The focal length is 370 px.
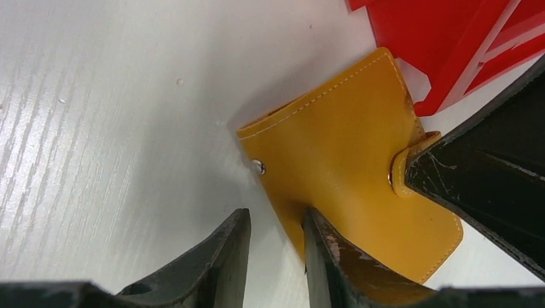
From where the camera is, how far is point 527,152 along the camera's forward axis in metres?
0.109

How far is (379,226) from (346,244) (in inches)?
2.49

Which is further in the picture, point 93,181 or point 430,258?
point 430,258

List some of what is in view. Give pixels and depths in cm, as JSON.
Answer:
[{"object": "card holder", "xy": [342, 165], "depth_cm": 15.0}, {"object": "red bin", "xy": [492, 16], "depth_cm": 10.7}]

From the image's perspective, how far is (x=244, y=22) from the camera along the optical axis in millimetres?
147

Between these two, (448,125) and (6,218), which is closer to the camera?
(6,218)

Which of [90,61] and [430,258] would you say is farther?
[430,258]

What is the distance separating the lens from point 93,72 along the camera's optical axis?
0.129m

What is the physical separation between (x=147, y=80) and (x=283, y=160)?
0.193 ft

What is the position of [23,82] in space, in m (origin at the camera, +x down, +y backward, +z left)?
(-0.023, -0.122, 0.081)

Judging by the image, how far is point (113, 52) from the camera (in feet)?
0.430

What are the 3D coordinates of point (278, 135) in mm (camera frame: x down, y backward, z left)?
(-7, -143, -2)

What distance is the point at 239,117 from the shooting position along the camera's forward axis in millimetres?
149

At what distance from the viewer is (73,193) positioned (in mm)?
129

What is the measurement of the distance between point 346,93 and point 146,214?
0.092m

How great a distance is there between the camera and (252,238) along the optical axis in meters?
0.154

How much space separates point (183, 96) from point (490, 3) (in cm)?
10.4

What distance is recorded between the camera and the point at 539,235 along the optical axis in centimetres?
10.6
